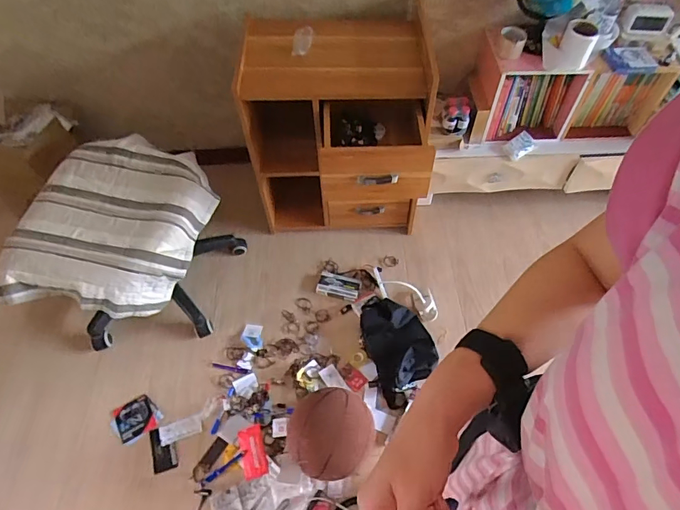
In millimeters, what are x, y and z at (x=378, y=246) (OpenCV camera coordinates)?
(149, -32, 1656)

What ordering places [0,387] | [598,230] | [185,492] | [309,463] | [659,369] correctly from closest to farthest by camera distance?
[659,369] < [598,230] < [309,463] < [185,492] < [0,387]

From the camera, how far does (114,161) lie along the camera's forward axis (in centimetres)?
137.3

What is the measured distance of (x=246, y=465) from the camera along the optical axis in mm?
1270

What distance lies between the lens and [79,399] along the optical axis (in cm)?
139.2

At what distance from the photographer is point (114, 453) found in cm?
131.7

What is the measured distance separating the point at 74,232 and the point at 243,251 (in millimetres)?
527

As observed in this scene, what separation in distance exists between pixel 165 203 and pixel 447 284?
99.9cm

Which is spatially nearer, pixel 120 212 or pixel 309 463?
pixel 309 463

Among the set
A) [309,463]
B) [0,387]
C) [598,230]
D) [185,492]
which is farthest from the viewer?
[0,387]

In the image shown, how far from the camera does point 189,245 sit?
50.54 inches

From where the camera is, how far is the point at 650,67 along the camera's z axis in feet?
4.335

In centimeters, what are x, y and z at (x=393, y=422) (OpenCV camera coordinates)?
(16.3, 49.8, 130.6)

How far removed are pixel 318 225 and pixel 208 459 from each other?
86.4 centimetres

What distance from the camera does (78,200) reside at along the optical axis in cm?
133.0

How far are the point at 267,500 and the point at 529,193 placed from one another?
140.6cm

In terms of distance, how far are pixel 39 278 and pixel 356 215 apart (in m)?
0.940

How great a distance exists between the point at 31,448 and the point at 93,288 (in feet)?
1.785

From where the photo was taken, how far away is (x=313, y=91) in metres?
1.212

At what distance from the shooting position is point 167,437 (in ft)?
4.349

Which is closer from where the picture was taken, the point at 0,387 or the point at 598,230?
the point at 598,230

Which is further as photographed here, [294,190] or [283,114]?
[294,190]

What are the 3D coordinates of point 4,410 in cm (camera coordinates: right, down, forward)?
(-96.2, 45.1, 138.8)
